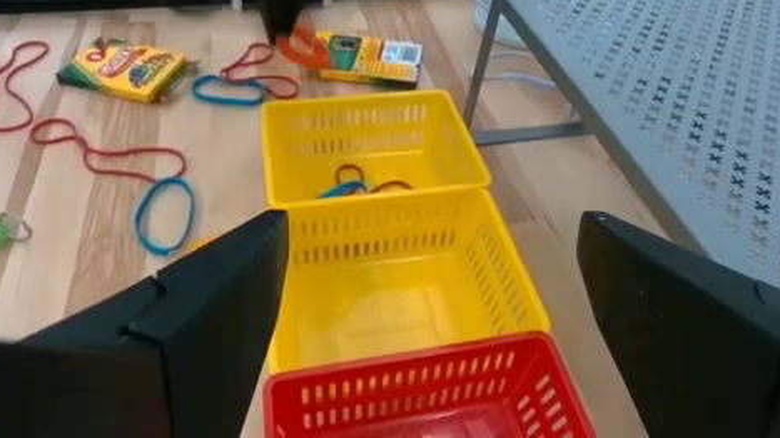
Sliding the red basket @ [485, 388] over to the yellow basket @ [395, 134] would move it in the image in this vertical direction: up.
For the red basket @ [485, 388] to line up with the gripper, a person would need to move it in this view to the left.
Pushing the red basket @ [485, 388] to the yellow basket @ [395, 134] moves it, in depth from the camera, farther
